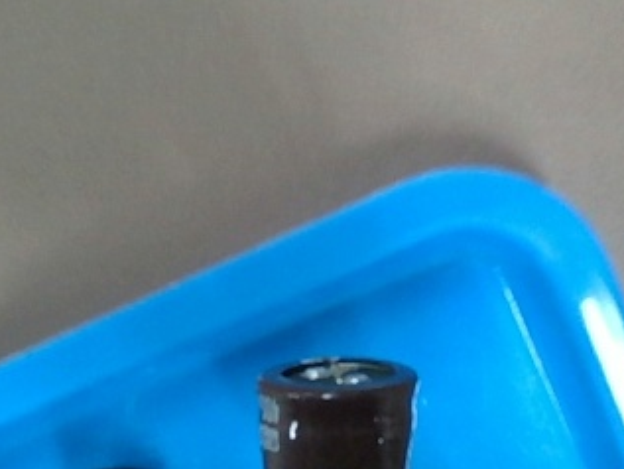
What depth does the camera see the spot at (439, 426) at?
It's roughly 20.4cm from the lens.
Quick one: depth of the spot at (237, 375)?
Approximately 21.2cm.
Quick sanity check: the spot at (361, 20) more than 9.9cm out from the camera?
Yes
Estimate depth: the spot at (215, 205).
About 21.4cm.
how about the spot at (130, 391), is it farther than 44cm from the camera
No
